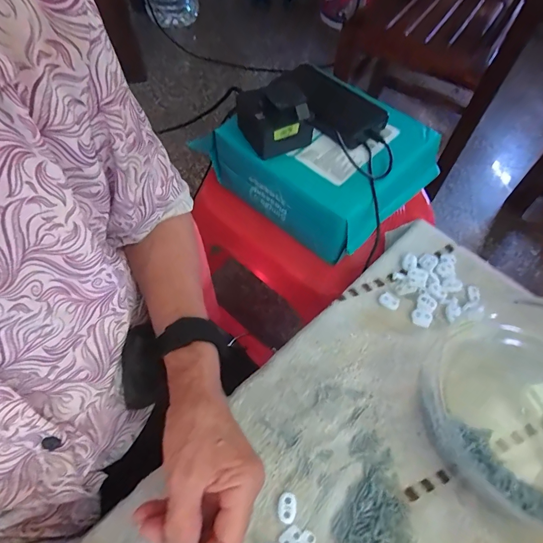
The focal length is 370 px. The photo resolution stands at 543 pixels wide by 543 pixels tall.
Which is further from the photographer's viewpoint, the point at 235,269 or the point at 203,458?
the point at 235,269

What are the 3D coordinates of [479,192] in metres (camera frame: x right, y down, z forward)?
(0.664, -0.251, 1.195)

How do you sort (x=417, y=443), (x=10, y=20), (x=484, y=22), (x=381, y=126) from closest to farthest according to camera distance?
(x=10, y=20)
(x=417, y=443)
(x=381, y=126)
(x=484, y=22)

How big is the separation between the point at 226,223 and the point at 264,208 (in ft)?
0.190

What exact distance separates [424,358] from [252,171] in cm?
30.1

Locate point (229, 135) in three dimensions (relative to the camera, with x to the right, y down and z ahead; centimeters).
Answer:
(-5.3, -17.4, 48.0)

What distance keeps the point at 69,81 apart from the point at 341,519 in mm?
375

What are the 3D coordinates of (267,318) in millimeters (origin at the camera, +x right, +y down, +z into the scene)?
(-12, 130, 1034)

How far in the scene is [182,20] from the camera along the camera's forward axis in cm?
160.7

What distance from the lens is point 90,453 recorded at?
0.319 m

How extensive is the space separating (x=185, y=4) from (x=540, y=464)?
184.3 centimetres

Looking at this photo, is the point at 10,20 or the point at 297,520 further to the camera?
the point at 297,520

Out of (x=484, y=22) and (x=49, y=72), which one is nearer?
(x=49, y=72)

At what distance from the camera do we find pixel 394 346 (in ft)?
1.296

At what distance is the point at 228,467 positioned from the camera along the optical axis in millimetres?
261

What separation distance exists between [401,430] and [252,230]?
30.3 centimetres

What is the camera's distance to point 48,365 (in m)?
0.285

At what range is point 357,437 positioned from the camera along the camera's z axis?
355mm

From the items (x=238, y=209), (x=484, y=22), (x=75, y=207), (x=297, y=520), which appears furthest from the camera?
(x=484, y=22)

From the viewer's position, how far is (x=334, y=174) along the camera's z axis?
0.451m

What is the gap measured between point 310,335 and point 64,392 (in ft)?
0.770

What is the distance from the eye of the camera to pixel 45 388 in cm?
29.5

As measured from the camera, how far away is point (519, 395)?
14.65 inches
